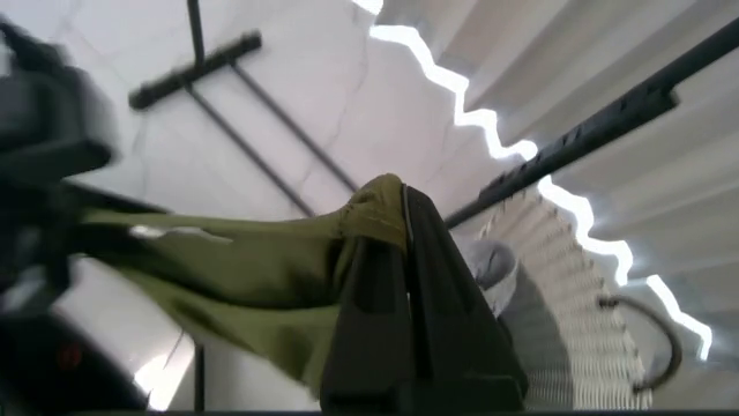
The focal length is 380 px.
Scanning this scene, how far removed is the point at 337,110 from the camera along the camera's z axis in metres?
1.12

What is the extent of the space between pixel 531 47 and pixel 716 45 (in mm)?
774

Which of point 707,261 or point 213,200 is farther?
point 707,261

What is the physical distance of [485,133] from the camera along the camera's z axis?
1.28 m

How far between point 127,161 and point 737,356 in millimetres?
1831

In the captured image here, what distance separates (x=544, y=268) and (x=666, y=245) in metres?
0.74

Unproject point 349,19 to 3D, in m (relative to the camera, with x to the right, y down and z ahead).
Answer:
(-0.060, -0.645, 1.260)

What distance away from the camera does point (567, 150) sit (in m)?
0.45

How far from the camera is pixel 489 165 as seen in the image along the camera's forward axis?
4.079 feet

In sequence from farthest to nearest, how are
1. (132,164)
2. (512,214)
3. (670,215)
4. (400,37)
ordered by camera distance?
1. (400,37)
2. (670,215)
3. (132,164)
4. (512,214)

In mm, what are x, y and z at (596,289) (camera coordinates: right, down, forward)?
(390, 137, 627)

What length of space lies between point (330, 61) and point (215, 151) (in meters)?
0.47

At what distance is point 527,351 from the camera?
771 millimetres

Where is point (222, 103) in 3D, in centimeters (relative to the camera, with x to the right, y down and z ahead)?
(-39.1, -28.5, 100.5)

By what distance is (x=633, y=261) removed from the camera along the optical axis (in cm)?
125.6

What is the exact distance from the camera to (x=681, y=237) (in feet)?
3.63

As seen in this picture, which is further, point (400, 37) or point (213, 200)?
point (400, 37)

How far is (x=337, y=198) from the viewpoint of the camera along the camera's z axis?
1.02 m

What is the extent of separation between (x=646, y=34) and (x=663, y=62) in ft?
0.28

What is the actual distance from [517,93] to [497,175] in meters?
0.26

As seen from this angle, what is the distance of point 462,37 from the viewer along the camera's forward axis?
1.16m

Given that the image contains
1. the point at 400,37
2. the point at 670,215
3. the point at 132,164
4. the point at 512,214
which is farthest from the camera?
the point at 400,37

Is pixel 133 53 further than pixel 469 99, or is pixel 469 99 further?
pixel 469 99
